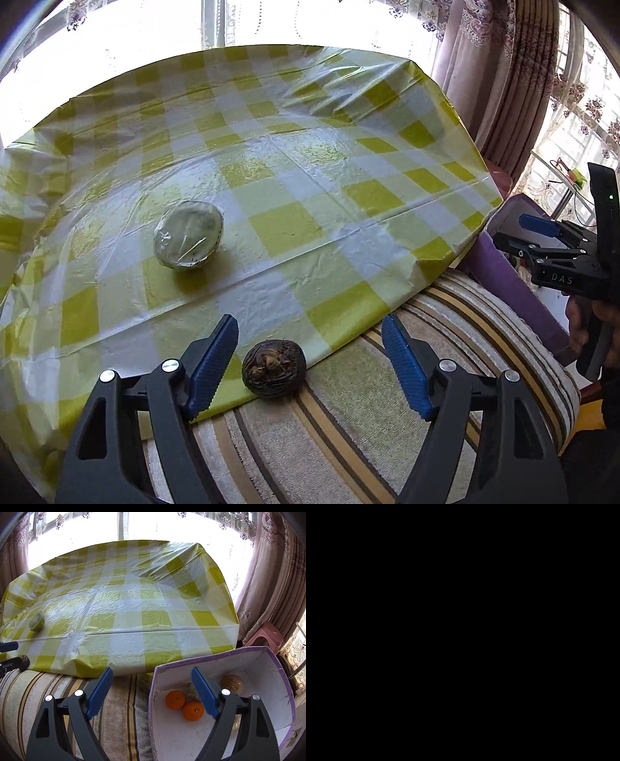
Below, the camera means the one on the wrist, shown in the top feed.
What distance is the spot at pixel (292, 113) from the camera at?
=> 42.8 centimetres
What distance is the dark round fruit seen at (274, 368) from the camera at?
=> 12.3 centimetres
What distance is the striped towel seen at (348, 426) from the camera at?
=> 10.7 centimetres
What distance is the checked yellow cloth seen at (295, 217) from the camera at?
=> 23.1 centimetres
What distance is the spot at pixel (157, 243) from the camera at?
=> 15.8 centimetres
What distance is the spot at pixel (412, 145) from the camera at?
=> 38.9 centimetres
